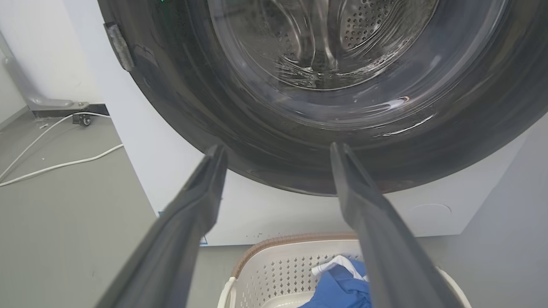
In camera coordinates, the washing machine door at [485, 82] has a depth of 285 mm.
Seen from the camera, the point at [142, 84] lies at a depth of 288 mm.
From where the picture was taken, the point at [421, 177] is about 350 mm away.
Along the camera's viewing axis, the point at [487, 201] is 642 mm out.
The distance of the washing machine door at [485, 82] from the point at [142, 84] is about 396 mm.
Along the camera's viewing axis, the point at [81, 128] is 998 mm out.
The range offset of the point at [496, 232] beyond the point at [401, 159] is 231 mm.
